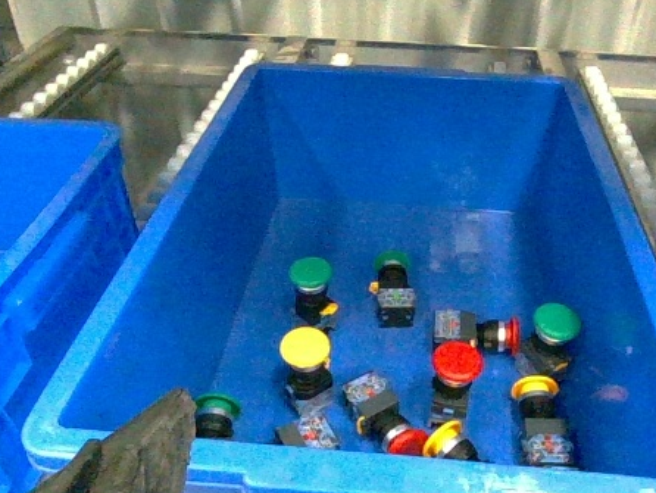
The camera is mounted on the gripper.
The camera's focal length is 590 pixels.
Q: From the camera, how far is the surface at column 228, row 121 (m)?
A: 0.566 metres.
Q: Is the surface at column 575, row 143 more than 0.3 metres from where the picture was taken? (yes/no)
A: Yes.
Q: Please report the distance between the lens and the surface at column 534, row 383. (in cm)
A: 47.3 centimetres.
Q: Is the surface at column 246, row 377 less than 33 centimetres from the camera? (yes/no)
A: No.
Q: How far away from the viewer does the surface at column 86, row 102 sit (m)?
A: 1.049 metres.
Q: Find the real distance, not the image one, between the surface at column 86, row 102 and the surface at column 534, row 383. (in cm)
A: 89.4 centimetres.
